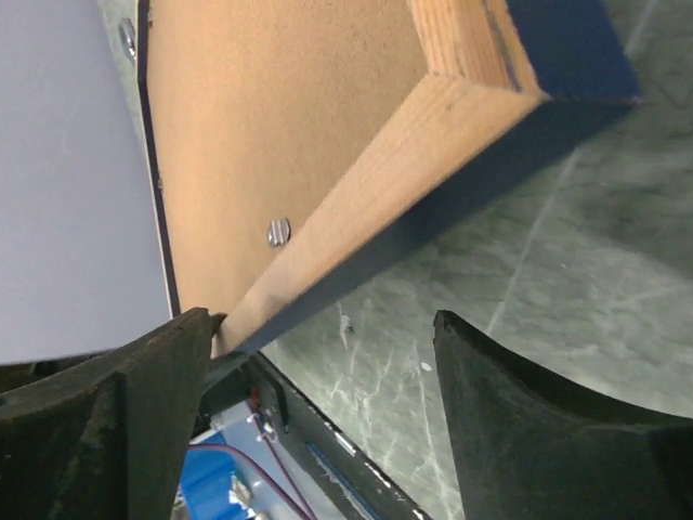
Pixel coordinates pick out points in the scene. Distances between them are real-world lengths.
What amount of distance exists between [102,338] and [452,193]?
31.77 inches

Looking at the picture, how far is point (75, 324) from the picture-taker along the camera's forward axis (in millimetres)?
726

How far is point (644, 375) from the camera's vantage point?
0.159m

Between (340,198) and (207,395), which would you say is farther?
(207,395)

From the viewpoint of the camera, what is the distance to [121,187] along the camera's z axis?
2.326 ft

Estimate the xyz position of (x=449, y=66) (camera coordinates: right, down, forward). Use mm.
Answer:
(16, -29, 71)

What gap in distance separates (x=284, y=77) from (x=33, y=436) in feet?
0.486

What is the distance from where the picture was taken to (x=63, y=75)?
2.059ft

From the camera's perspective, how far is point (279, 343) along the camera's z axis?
1.536ft

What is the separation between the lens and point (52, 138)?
0.641 meters

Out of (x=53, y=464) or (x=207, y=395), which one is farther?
(x=207, y=395)

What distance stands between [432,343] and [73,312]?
66.3cm

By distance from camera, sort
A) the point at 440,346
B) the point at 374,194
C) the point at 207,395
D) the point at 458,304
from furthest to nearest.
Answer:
the point at 207,395
the point at 458,304
the point at 440,346
the point at 374,194

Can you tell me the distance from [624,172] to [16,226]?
0.743 m

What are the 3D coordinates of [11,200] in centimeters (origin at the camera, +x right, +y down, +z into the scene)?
(-46.1, -8.1, 63.3)

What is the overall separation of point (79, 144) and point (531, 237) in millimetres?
680

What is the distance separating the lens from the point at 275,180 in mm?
190

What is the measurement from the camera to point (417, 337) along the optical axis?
0.264m

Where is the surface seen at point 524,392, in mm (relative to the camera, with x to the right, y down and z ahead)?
(31, 23, 81)

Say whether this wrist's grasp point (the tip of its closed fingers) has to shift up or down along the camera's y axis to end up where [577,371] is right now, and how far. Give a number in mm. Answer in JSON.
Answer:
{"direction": "down", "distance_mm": 25}

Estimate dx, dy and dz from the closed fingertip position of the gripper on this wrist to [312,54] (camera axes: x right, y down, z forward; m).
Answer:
(-0.004, -0.087, 0.007)

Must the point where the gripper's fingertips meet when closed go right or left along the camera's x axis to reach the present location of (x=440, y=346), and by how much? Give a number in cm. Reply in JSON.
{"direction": "right", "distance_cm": 3.6}

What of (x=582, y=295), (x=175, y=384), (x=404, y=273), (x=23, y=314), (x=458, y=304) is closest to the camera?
(x=175, y=384)

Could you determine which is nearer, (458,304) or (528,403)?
(528,403)

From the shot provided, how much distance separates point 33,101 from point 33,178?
103mm

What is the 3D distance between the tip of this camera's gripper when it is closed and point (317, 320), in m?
0.223

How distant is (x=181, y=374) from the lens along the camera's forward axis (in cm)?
11.9
